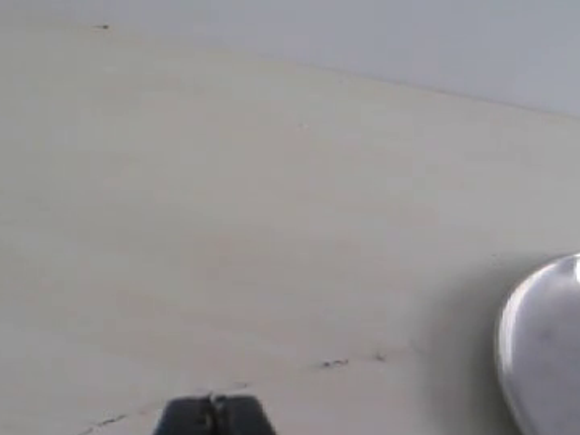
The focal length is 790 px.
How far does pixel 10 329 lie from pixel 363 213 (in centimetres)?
23.1

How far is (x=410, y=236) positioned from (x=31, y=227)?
223 millimetres

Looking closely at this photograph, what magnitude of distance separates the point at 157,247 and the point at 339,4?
11.90 inches

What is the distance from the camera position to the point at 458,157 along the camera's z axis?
584mm

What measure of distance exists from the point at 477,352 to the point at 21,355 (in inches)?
8.79

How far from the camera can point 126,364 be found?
35.5cm

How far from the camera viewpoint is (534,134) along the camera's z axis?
636 millimetres

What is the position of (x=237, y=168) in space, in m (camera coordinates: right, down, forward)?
(-0.034, -0.032, 0.519)

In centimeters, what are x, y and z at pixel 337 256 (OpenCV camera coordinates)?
(2.7, 2.3, 45.7)

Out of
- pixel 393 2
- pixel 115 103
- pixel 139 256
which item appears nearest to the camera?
pixel 139 256

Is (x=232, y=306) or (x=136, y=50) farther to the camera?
(x=136, y=50)

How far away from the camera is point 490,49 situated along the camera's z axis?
0.652m

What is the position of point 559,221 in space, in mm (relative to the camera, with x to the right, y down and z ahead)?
(171, 3, 533)

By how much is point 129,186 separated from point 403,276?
0.561 feet

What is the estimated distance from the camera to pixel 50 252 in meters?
0.412

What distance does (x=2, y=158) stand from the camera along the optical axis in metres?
0.478

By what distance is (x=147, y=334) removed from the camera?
14.74 inches

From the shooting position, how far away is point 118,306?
38.7 cm

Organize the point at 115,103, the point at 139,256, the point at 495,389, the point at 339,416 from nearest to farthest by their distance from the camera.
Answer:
the point at 339,416 → the point at 495,389 → the point at 139,256 → the point at 115,103

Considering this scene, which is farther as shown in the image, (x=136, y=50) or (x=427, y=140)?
(x=136, y=50)

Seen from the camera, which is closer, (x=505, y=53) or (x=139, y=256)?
(x=139, y=256)

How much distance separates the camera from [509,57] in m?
0.654

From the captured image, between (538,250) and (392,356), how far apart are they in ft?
0.497
